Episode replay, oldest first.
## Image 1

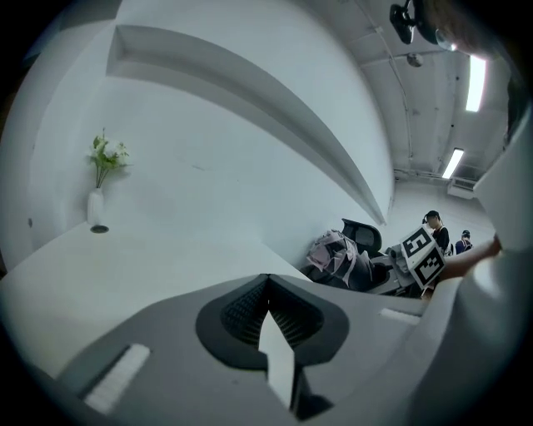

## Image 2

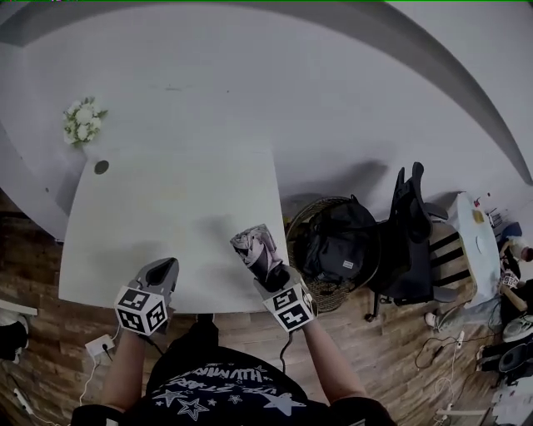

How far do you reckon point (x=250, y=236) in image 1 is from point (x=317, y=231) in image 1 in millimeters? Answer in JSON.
{"answer_mm": 588}

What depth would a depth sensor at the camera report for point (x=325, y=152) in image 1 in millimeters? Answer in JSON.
{"answer_mm": 800}

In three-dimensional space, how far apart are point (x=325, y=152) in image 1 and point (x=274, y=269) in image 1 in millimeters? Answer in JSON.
{"answer_mm": 832}

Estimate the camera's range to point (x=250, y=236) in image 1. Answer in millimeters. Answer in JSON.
{"answer_mm": 635}

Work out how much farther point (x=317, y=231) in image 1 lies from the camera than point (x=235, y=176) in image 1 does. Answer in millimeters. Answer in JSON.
{"answer_mm": 433}

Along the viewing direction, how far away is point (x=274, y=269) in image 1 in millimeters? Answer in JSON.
{"answer_mm": 441}

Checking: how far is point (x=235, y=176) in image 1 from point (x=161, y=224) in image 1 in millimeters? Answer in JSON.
{"answer_mm": 360}

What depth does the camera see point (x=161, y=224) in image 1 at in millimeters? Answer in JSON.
{"answer_mm": 403}

